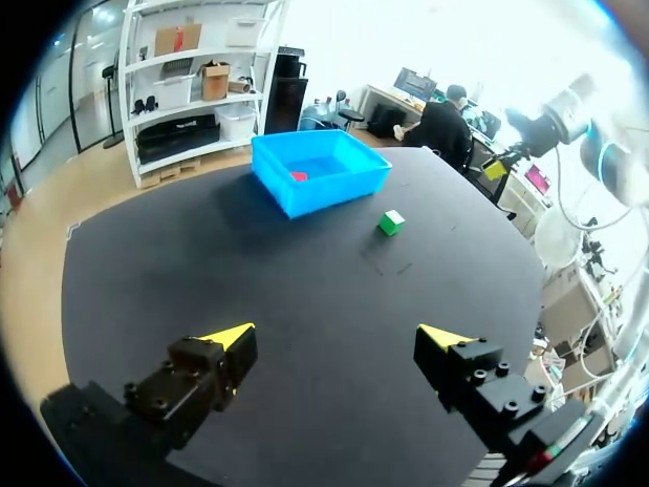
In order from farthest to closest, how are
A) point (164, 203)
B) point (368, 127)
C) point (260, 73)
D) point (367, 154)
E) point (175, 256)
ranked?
point (368, 127) > point (260, 73) > point (367, 154) > point (164, 203) > point (175, 256)

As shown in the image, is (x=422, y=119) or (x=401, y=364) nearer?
(x=401, y=364)

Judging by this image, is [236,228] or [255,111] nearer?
[236,228]

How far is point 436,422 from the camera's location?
0.584 feet

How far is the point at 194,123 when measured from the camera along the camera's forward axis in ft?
4.523

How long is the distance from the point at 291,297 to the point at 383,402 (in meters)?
0.167

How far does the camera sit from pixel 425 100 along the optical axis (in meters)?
2.241

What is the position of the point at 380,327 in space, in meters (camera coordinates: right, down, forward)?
(0.069, 0.106, 0.258)

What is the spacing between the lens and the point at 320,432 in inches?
6.39

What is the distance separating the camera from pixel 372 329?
25.6 cm

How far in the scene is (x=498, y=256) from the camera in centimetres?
43.4

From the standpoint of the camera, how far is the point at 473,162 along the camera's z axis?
1532 millimetres

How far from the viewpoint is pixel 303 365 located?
21.0cm

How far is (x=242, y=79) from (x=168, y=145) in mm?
798

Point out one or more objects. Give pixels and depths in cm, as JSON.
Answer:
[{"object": "box", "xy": [325, 192], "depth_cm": 34.6}, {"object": "green cube", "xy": [389, 223], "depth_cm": 36.3}]

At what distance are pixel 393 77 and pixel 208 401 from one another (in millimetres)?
3341

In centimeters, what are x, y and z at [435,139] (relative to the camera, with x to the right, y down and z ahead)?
(91.3, -87.7, 152.3)

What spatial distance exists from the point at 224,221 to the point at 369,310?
9.65 inches
